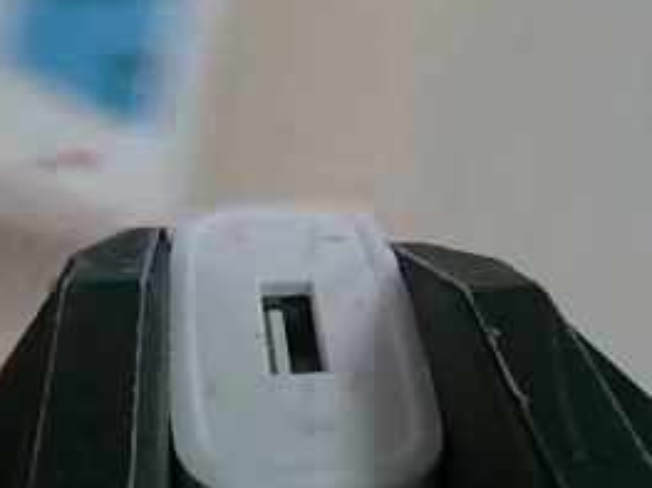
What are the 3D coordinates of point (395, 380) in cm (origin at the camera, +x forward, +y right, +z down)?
(8.5, 0.6, 1.1)

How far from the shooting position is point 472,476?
0.248 ft

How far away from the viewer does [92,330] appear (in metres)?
0.074

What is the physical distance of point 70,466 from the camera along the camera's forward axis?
0.063m

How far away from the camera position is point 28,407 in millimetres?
67

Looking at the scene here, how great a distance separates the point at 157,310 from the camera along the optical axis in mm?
79

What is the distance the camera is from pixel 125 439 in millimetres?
64

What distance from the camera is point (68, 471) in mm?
62

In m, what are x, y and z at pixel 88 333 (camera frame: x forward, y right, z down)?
(0.073, -0.018, 0.007)

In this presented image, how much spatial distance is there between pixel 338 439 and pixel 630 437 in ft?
0.073

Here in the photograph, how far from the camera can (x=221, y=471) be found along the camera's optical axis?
0.077 metres

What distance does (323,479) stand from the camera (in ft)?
0.256

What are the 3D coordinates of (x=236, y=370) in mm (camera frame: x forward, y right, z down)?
(84, -8, 11)
